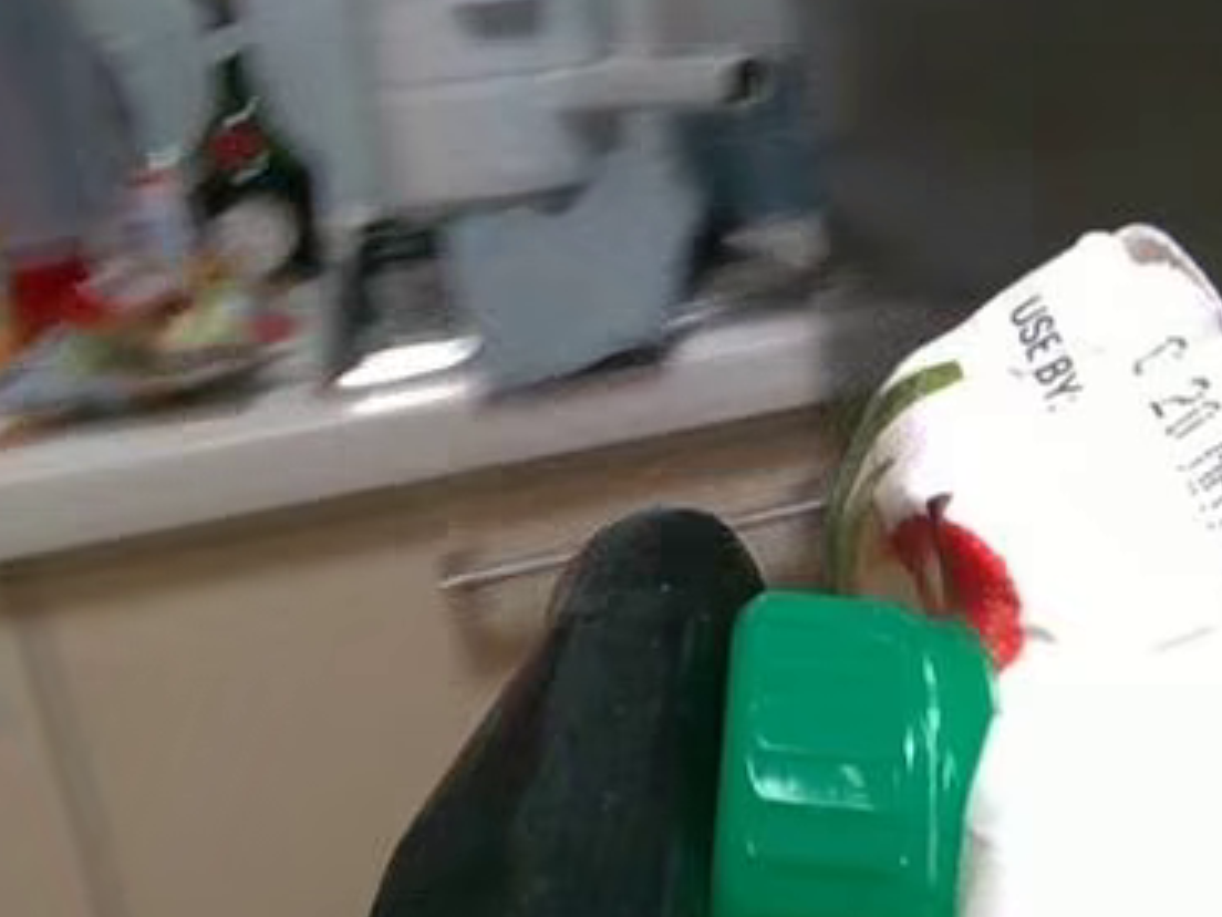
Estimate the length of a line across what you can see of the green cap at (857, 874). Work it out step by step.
Actual size ≈ 1.1 cm
Edge pixels: (716, 863), (955, 883)
Size in pixels = √((955 − 716)² + (883 − 863)²) = 240 px
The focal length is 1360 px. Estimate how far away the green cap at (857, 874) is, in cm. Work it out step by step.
Depth = focal length × actual size ÷ size in pixels = 1360 × 1.1 ÷ 240 = 6.2 cm
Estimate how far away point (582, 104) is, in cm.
83.4
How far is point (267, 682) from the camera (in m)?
0.61
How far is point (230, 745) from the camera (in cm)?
61.7
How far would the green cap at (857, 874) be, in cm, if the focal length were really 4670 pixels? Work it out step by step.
Depth = focal length × actual size ÷ size in pixels = 4670 × 1.1 ÷ 240 = 21.4 cm
